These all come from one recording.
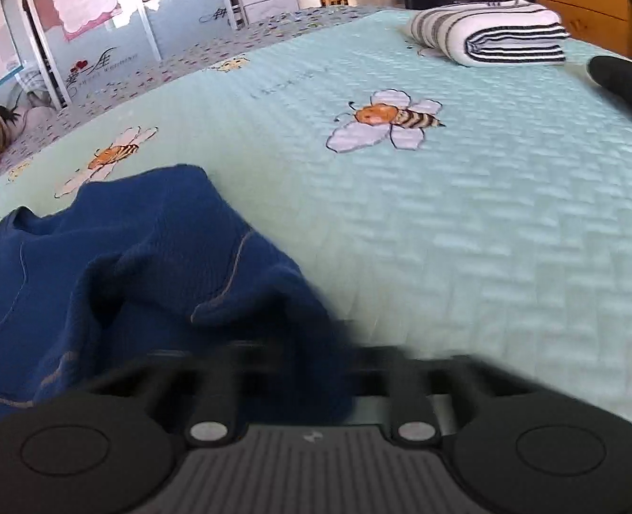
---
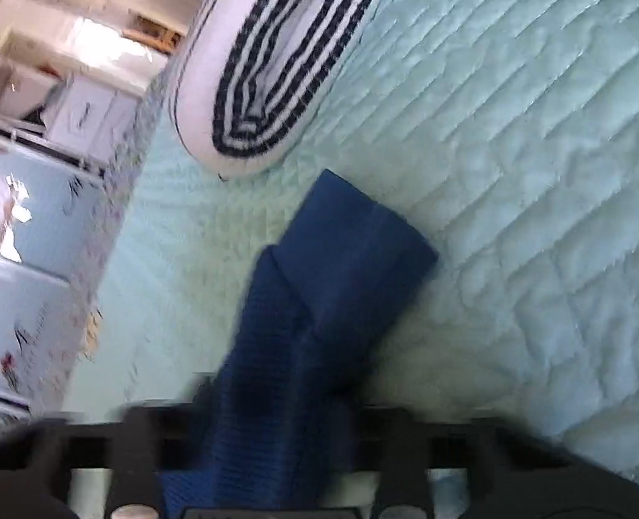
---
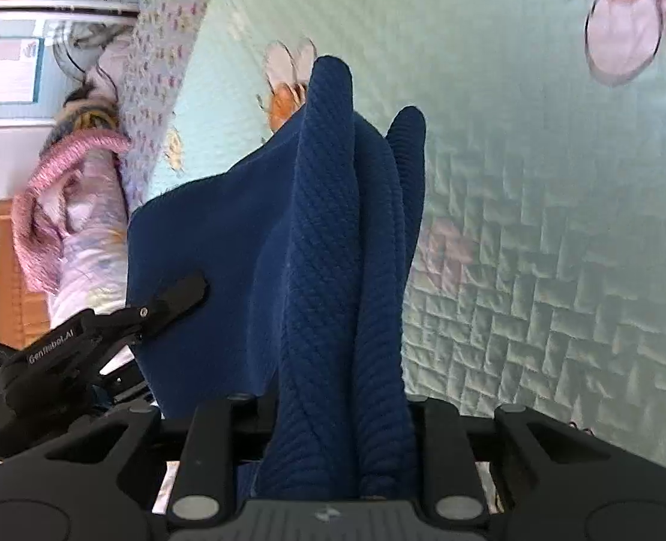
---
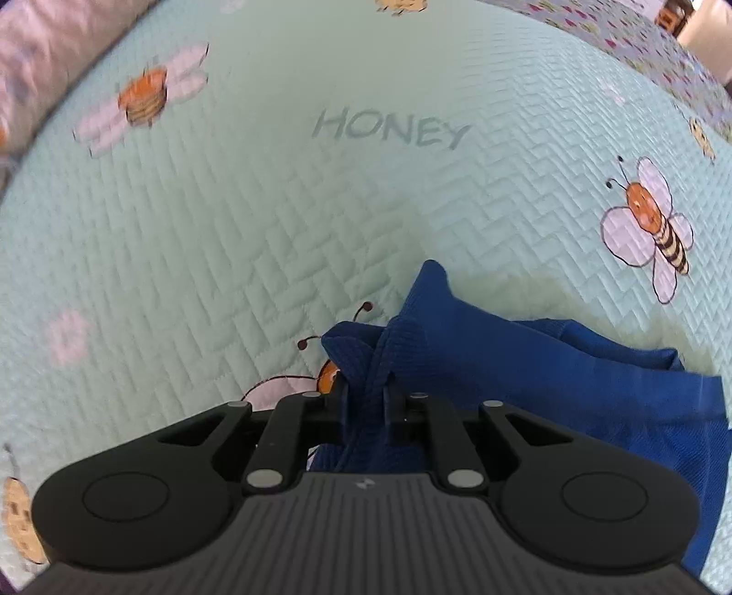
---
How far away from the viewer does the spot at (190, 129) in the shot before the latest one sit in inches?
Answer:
~29.2 in
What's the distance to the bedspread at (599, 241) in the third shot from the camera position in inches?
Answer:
~8.2 in
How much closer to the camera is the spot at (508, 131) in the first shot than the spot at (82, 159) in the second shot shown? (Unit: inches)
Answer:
68.8 in
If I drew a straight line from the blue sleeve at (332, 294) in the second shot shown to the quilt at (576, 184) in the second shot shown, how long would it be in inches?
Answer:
~2.9 in
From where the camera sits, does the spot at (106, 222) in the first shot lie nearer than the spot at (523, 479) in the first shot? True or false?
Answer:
false
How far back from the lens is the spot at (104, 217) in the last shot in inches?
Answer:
~8.9 in
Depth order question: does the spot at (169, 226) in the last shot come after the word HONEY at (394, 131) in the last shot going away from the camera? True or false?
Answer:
false
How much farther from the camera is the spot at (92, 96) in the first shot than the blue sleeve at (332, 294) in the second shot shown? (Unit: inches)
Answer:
37.0 in
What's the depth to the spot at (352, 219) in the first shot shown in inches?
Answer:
~8.5 in
